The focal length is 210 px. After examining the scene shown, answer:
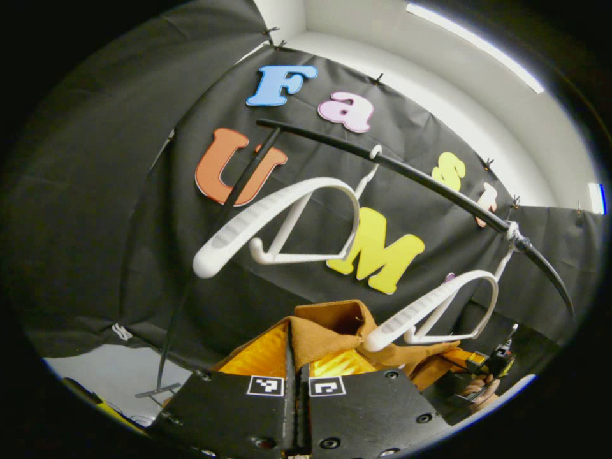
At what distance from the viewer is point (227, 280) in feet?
2.118

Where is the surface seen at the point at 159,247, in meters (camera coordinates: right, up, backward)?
(-0.546, -0.075, -0.610)

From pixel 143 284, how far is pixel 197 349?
0.438m

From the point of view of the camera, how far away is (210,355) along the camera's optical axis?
0.714m

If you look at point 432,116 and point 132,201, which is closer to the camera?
point 132,201

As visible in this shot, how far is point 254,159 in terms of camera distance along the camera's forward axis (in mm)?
289

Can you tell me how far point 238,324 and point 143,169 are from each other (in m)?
0.743

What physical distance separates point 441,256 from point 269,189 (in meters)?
0.731

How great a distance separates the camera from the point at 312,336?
10.7cm

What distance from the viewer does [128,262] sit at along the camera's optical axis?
573 mm

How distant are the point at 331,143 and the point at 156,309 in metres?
0.984

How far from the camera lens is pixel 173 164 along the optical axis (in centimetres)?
57.0

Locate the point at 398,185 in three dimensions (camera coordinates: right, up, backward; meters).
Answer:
(0.342, 0.186, -0.678)

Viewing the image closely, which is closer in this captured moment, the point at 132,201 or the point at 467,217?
the point at 132,201

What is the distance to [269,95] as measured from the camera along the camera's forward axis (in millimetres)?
614

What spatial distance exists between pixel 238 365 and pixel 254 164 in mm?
292

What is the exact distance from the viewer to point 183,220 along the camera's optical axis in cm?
59.6

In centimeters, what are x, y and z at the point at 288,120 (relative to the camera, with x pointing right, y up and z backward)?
(-6.1, 45.2, -64.0)

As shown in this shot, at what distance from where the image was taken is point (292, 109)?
637 mm

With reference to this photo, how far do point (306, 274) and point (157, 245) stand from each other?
574 millimetres
